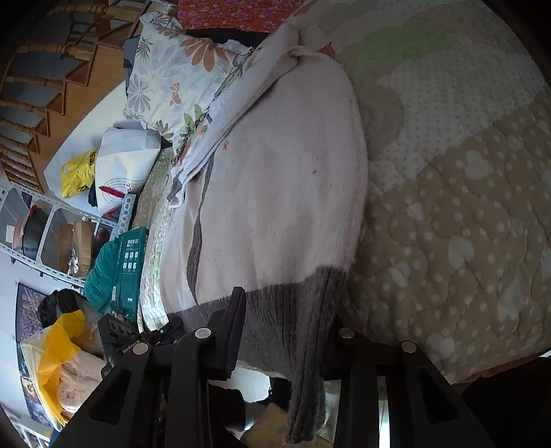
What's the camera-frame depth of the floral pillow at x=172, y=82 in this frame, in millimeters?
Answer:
454
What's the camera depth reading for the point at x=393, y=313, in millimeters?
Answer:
79
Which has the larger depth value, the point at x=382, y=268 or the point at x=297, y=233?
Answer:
point at x=297, y=233
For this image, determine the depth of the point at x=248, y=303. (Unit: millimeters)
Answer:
139
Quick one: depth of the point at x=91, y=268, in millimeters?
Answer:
795
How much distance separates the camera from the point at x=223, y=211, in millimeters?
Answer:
202
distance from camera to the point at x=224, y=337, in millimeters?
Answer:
79
